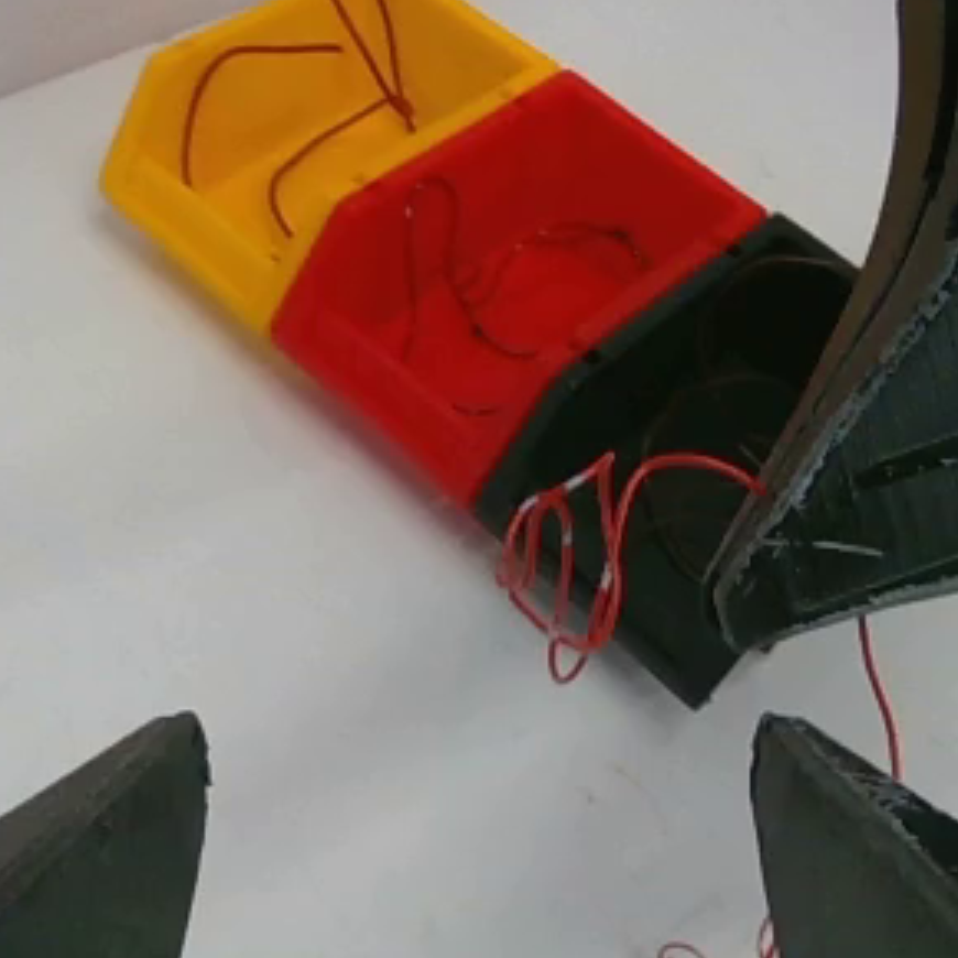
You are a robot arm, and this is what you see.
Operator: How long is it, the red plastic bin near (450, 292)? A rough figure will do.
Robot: Taking its longest dimension, the red plastic bin near (450, 292) measures about 0.18 m.
